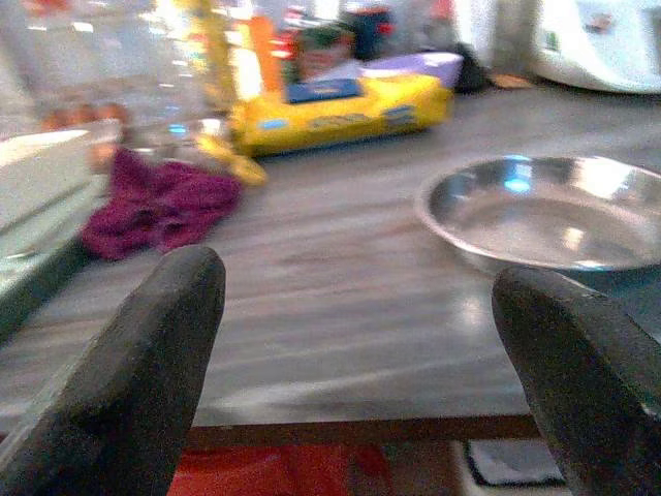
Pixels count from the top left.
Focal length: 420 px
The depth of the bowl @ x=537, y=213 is two hundred seventy-one millimetres.
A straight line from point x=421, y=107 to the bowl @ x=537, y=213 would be two hundred sixteen millimetres long.
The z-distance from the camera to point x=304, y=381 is one hundred ninety millimetres.
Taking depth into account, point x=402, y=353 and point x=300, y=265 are one hundred three millimetres apart.
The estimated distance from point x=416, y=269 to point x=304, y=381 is one hundred one millimetres.
